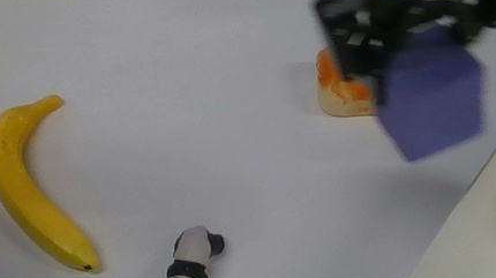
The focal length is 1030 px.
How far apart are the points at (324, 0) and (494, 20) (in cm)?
12.4
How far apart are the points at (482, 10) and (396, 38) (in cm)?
7.5
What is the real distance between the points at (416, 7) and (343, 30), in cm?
4.7
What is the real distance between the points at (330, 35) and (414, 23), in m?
0.06
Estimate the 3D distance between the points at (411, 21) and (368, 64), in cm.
5.0
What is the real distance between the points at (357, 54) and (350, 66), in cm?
1.3
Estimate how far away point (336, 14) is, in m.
0.62
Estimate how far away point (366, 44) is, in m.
0.68
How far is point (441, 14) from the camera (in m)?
0.65
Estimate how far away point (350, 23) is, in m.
0.63
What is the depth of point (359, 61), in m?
0.66
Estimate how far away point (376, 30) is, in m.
0.66
